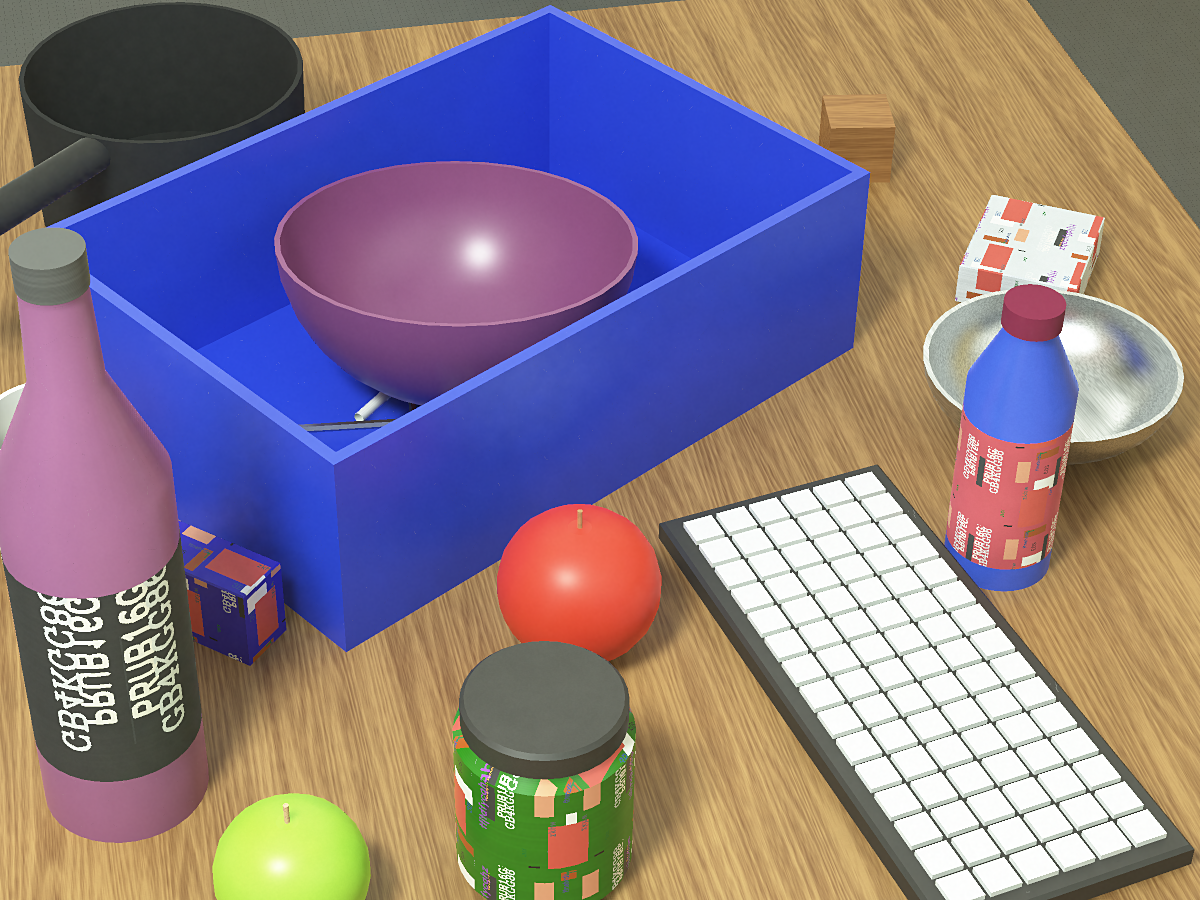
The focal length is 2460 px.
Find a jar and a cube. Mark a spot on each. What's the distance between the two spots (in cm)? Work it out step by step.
Jar: pixel (544, 774), depth ≈ 103.7 cm
Cube: pixel (859, 132), depth ≈ 155.2 cm
Difference in the image plane ≈ 38.6 cm
Depth difference = 155.2 − 103.7 = 51.5 cm
Distance = √(difference in the image plane² + depth difference²) = √(38.6² + 51.5²) = 64.4 cm
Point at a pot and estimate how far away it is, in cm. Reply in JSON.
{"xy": [143, 99], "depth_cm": 158.6}
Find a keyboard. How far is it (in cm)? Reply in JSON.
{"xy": [920, 698], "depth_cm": 118.3}
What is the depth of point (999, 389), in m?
1.201
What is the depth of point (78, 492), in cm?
100.6
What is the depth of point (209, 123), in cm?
160.1
